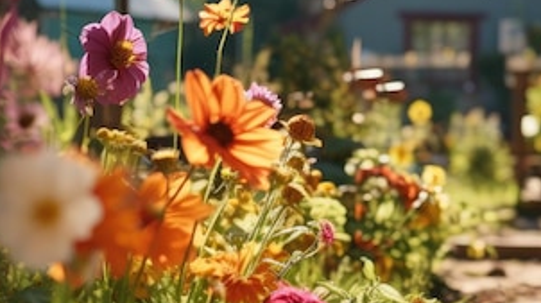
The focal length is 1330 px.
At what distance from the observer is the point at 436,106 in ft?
64.6

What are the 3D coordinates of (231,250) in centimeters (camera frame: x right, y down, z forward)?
(-8, 20, 267)

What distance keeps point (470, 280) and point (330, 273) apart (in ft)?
6.29

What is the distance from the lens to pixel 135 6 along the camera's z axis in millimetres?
21109

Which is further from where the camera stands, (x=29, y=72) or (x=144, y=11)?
(x=144, y=11)

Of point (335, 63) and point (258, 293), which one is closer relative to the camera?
point (258, 293)

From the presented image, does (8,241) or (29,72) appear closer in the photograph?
(8,241)

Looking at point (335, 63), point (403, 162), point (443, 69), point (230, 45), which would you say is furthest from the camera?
point (443, 69)

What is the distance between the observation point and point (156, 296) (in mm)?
2550

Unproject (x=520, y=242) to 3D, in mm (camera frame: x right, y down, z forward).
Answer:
(1382, 504, 7267)

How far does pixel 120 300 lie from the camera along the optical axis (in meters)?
2.32

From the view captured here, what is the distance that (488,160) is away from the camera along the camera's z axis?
1099cm

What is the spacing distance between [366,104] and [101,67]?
226 inches

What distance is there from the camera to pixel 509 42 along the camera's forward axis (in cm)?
2002

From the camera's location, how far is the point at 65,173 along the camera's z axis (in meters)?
1.36

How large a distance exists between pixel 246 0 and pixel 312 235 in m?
26.1

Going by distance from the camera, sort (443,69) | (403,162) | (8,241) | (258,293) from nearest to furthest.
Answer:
(8,241) < (258,293) < (403,162) < (443,69)

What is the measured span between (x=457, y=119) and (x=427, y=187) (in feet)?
23.6

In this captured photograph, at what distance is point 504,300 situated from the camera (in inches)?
216

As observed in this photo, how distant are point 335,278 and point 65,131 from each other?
291 cm

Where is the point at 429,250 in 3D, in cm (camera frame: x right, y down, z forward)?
(61, 38, 507)

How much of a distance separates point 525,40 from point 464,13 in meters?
2.26

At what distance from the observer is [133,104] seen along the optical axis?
254 inches
